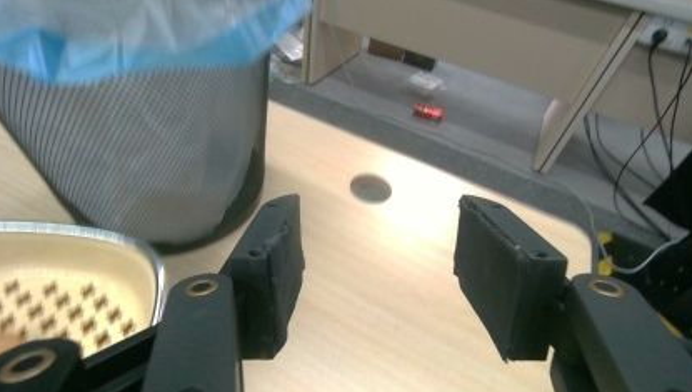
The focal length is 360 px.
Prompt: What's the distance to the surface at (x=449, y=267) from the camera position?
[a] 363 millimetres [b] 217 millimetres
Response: a

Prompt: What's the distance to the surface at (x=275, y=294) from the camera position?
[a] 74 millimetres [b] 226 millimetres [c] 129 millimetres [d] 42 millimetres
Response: a

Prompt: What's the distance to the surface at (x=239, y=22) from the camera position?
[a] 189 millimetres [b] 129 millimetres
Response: a

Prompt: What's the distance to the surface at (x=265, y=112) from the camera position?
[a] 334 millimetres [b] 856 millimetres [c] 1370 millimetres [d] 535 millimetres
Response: a

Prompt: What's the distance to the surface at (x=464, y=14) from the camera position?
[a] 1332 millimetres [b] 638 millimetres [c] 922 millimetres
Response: a

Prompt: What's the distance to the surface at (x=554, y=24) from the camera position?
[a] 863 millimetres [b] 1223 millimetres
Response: b

